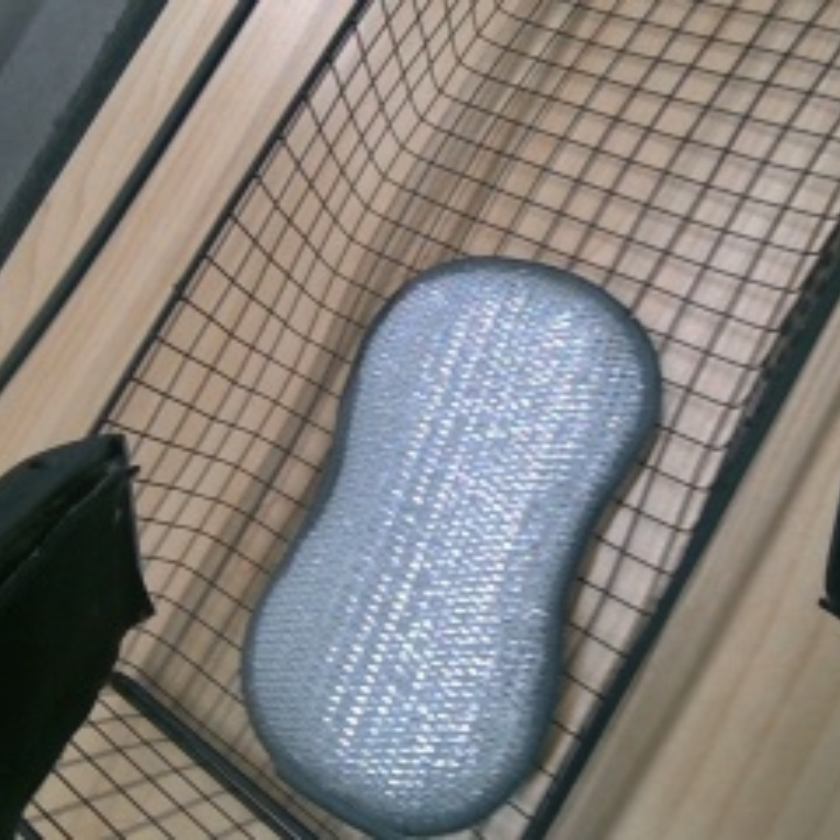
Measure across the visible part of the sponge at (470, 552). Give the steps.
Physical size ≈ 8.0 cm
Edge pixels: (321, 493), (568, 592)
Size in pixels = √((568 - 321)² + (592 - 493)²) = 266 px
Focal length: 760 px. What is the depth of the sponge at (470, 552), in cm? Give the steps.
Distance = focal length · physical size / size in pixels = 760 · 8.0 / 266 = 22.9 cm
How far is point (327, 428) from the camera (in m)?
0.27
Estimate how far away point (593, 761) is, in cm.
21.5
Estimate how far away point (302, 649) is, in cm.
22.6
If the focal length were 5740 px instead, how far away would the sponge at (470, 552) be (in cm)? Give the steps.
Distance = focal length · physical size / size in pixels = 5740 · 8.0 / 266 = 172.6 cm
